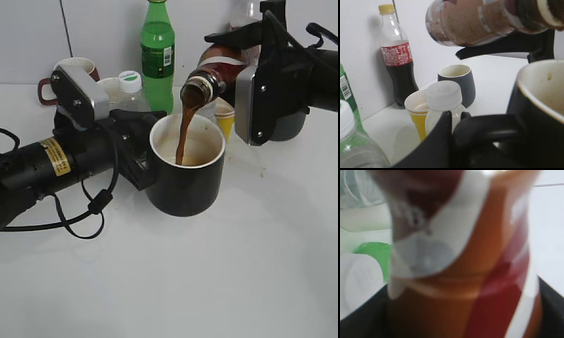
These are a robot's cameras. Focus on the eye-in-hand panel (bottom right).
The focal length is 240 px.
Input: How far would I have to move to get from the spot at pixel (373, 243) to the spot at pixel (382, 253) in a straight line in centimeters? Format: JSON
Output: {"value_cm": 3}
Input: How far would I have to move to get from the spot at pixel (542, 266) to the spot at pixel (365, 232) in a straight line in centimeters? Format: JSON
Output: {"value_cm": 33}
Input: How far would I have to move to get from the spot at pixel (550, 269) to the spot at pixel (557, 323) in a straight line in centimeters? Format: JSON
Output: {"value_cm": 42}
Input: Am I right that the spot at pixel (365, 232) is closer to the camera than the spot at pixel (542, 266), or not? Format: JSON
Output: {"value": true}
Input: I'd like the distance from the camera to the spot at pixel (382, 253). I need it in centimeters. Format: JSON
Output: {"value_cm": 33}
